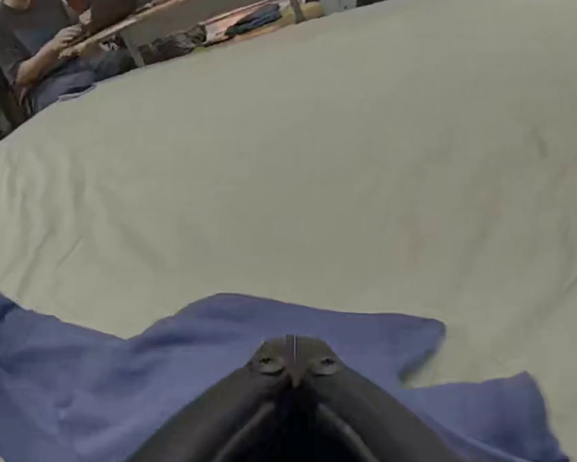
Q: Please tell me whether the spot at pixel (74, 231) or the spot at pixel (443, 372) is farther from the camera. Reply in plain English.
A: Depth comparison of the spot at pixel (74, 231) and the spot at pixel (443, 372): the farther is the spot at pixel (74, 231).
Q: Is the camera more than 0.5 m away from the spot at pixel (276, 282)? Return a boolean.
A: False
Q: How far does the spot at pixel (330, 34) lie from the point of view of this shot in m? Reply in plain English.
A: From where the picture was taken, the spot at pixel (330, 34) is about 0.751 m away.
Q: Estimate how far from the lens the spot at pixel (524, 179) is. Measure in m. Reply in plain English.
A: From the lens, the spot at pixel (524, 179) is about 0.264 m away.
